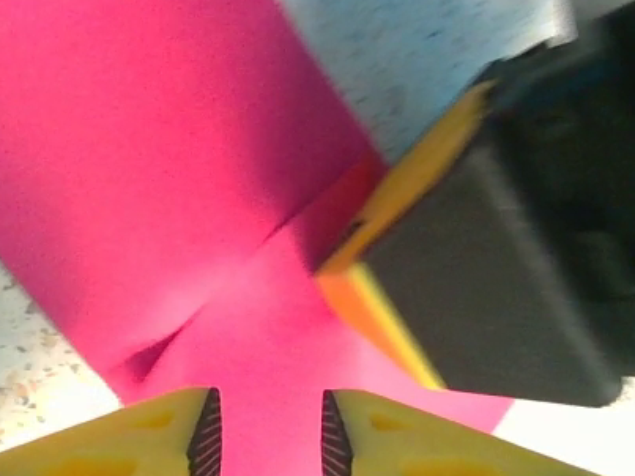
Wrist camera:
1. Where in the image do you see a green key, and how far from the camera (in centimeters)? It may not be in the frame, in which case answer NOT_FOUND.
NOT_FOUND
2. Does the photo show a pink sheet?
yes
